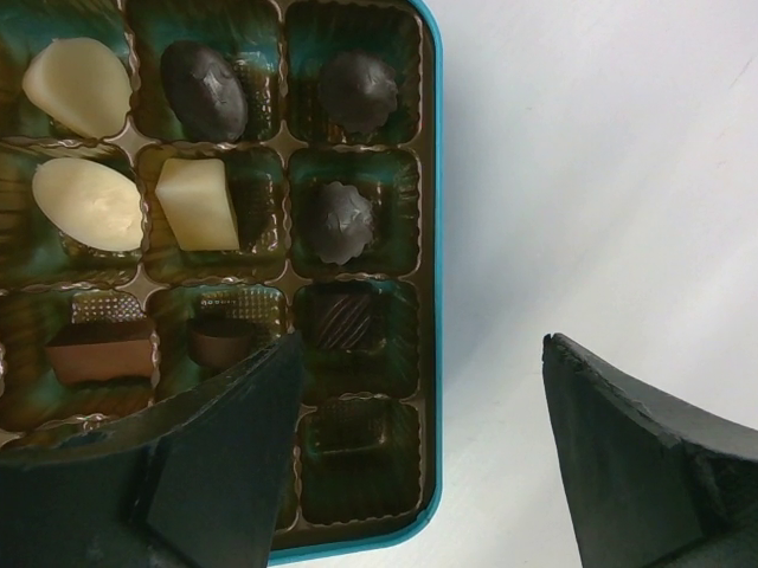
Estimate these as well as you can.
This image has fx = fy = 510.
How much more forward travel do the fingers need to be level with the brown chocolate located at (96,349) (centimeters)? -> 0.8 cm
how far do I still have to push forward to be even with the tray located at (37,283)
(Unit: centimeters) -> 2.1 cm
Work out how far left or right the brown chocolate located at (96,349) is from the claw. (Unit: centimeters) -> left: 10.7 cm
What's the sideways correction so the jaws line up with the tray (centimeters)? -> left: 12.2 cm
